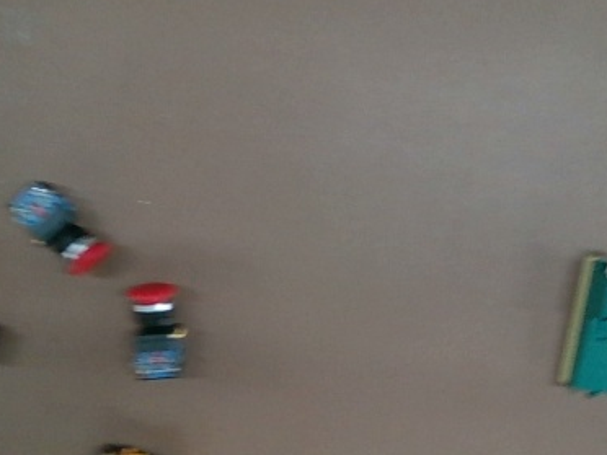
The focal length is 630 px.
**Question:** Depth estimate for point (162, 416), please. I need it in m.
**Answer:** Point (162, 416) sits about 0.557 m away.

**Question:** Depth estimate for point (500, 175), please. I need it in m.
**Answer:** Point (500, 175) sits about 0.558 m away.

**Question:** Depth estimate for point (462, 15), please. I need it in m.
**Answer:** Point (462, 15) sits about 0.542 m away.

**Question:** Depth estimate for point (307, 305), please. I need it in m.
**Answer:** Point (307, 305) sits about 0.557 m away.

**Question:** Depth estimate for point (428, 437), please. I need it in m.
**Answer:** Point (428, 437) sits about 0.576 m away.

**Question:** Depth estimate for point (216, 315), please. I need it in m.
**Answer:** Point (216, 315) sits about 0.552 m away.

